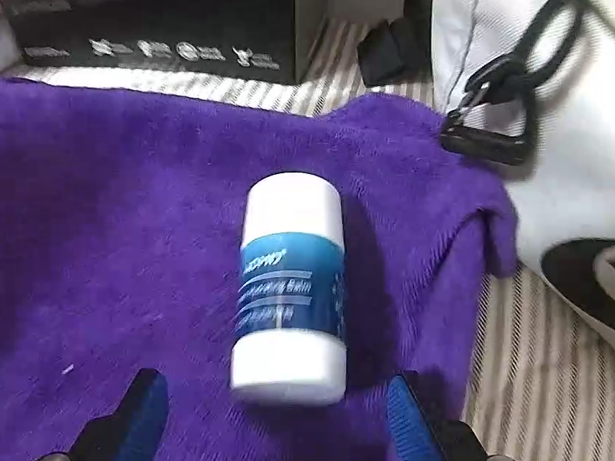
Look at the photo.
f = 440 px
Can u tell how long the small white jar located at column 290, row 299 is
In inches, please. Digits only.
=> 3.1
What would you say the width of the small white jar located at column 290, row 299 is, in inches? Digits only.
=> 1.3
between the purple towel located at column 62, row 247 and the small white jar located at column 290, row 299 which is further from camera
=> purple towel
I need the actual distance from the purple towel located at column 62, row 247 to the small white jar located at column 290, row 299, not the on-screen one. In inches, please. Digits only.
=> 4.6
